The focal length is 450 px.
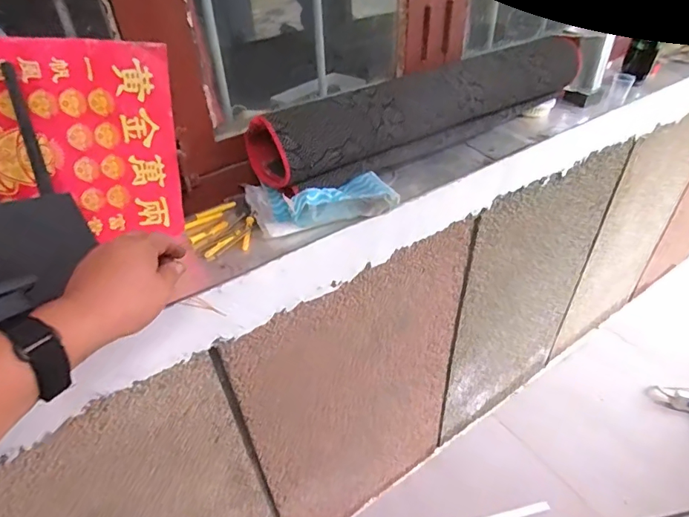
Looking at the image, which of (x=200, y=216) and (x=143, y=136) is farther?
(x=200, y=216)

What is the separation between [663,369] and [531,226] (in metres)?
0.911

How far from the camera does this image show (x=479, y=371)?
1.175m

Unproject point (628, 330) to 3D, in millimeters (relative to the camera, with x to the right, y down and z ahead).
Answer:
(970, 247, 1553)

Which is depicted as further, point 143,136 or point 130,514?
point 130,514

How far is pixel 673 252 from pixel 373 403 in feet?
4.531

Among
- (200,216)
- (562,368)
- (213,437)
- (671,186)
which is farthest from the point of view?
(562,368)

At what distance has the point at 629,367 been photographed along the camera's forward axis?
1448 mm

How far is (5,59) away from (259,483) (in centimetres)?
74.3

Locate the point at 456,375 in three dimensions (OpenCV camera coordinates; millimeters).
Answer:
(274, 285, 1108)

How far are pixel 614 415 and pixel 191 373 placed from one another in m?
1.281

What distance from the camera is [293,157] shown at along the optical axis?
560 millimetres

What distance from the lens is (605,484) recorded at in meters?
1.239

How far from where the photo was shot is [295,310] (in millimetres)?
643

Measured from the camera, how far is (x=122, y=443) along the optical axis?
591mm

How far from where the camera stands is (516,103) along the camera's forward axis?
0.766m

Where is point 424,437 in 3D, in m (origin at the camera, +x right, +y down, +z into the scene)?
(0.208, 0.468, 1.187)

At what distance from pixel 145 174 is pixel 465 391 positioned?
0.960 metres

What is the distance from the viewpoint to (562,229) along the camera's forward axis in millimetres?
1012

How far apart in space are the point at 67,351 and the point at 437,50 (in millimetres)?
685

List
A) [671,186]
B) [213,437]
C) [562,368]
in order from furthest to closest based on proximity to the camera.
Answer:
[562,368] → [671,186] → [213,437]

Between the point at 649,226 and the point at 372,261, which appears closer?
the point at 372,261

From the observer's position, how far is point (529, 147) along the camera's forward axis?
0.770 meters
